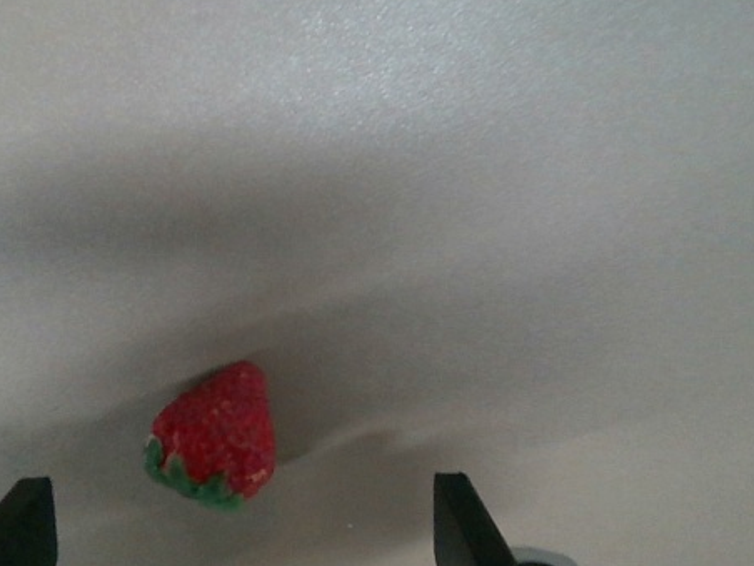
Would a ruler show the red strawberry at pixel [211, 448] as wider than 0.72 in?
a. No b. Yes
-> b.
